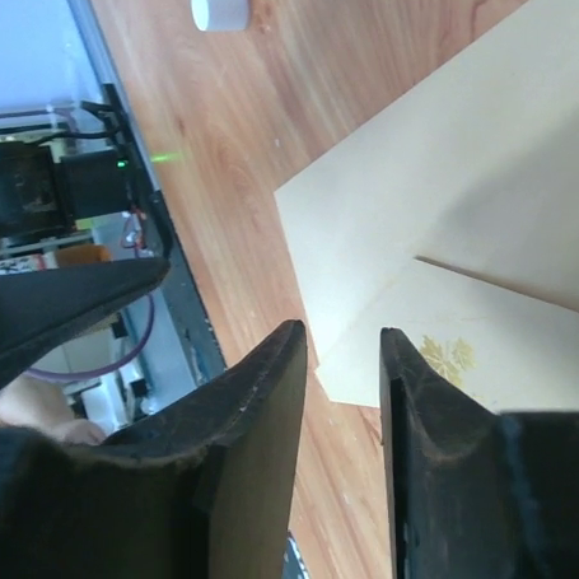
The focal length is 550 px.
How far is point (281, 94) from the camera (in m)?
0.249
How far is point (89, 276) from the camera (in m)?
0.185
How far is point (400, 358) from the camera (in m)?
0.114
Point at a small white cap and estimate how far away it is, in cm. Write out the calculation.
Location: (219, 0)
Endpoints: (192, 8), (250, 8)
Span in the image = 250 - 192 = 58 px
Actual span ~ 2.6 cm
Depth = focal length * actual span / span in the image = 550 * 2.6 / 58 = 24.7 cm
